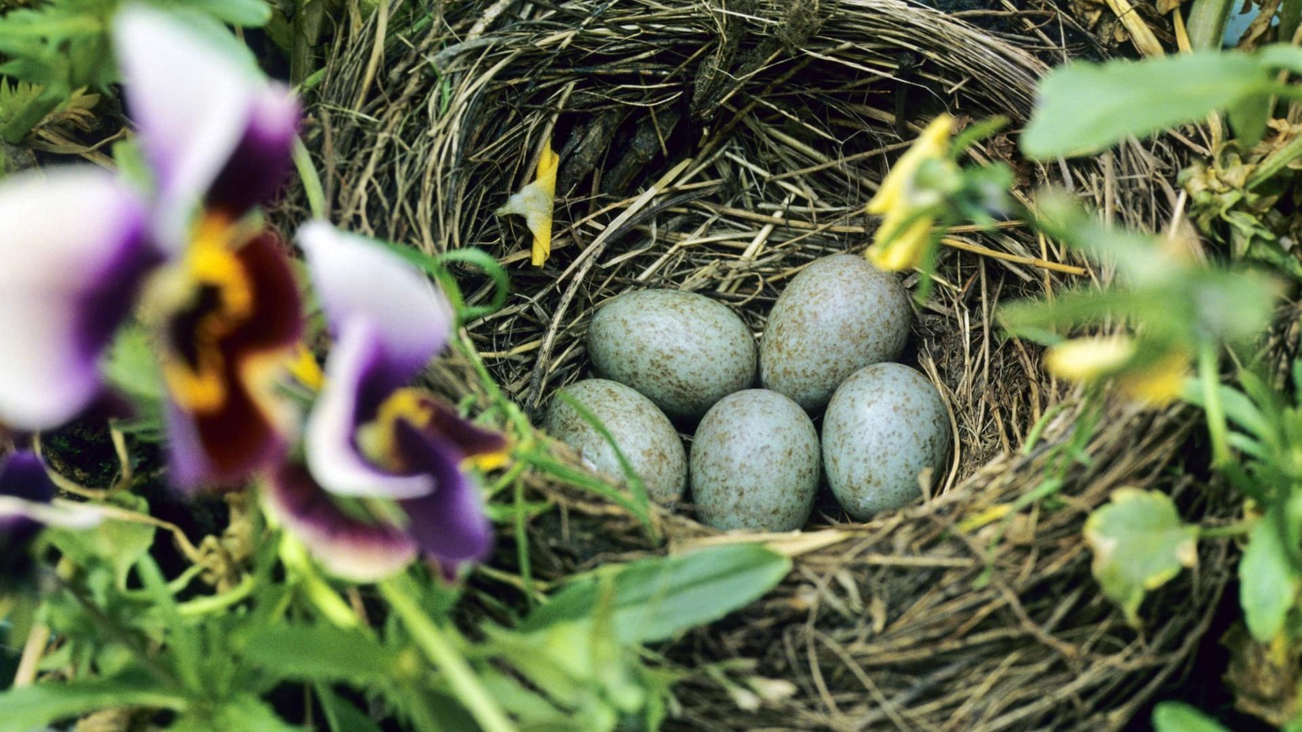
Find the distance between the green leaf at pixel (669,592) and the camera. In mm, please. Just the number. 215
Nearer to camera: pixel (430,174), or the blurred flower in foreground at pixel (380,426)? blurred flower in foreground at pixel (380,426)
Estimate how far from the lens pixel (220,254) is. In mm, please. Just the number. 174
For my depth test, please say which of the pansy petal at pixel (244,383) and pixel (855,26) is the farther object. pixel (855,26)
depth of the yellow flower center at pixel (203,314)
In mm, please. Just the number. 173
